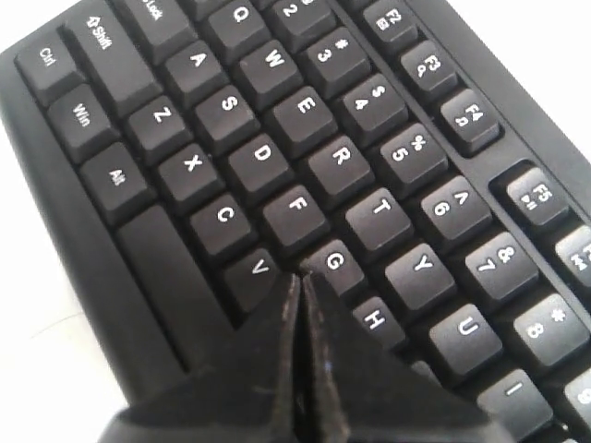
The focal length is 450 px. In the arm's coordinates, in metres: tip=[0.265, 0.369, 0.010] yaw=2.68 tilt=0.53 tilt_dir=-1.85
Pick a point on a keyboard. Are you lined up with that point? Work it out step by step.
Keyboard: pixel (210, 147)
Going straight down, the gripper lands at: (301, 329)
Offset right in the image ≈ -0.029 m
Offset up in the image ≈ 0.054 m
Image right, in the arm's axes = (cos(yaw), sin(yaw)) = (cos(2.68), sin(2.68)) = (-0.895, 0.445)
Image up, in the arm's axes = (-sin(yaw), cos(yaw)) = (-0.445, -0.895)
Move = offset right × image right + offset up × image up = -0.029 × (-0.895, 0.445) + 0.054 × (-0.445, -0.895) = (0.002, -0.061) m
Goal = tip + move = (0.265, 0.369) + (0.002, -0.061) = (0.267, 0.308) m
Distance to move = √(0.002² + (-0.061)²) = 0.061 m
Lined up (within 0.02 m)? 0.061 ≥ 0.02, so no
